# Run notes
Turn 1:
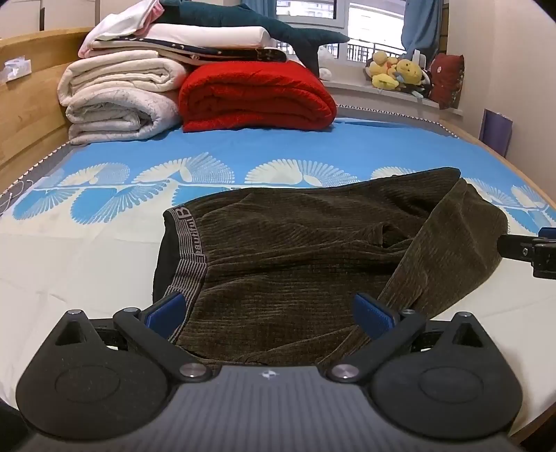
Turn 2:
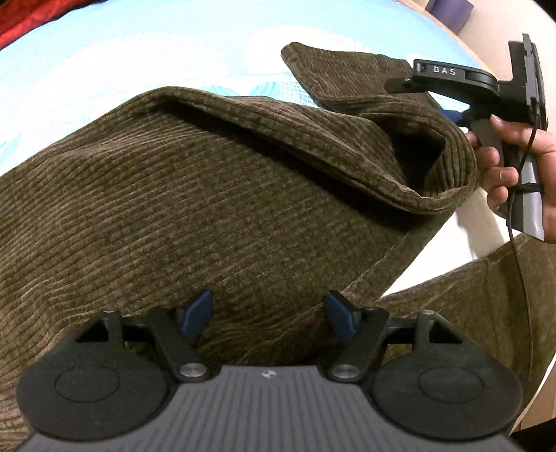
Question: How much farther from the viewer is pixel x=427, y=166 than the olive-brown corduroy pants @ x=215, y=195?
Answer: About 2.7 cm.

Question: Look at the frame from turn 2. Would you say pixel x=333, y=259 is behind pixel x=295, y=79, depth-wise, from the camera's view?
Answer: No.

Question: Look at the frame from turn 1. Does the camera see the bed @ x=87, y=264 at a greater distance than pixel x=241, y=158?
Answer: No.

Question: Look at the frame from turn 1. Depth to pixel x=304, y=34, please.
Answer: About 83.3 cm.

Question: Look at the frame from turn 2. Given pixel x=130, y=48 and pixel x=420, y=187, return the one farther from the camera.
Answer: Pixel x=130, y=48.

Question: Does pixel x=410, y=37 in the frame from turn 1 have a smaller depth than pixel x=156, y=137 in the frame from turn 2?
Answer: No.

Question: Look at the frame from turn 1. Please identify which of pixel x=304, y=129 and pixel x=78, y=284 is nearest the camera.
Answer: Pixel x=78, y=284.

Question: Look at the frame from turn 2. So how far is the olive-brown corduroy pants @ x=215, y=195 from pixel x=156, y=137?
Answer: About 7.5 cm.

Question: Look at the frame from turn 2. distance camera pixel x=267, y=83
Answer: About 25.1 cm.

